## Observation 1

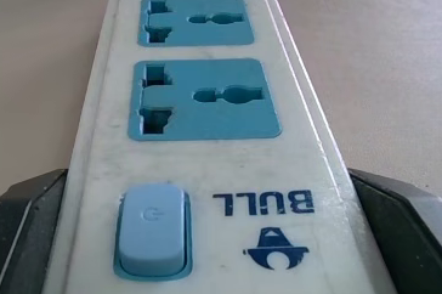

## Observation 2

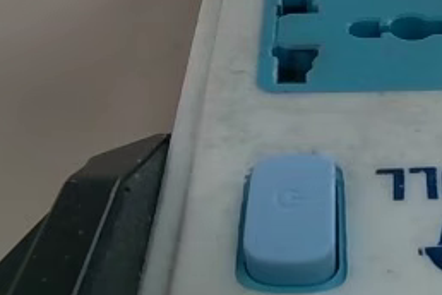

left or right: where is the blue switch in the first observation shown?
Left.
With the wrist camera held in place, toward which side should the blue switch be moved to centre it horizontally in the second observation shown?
Left.
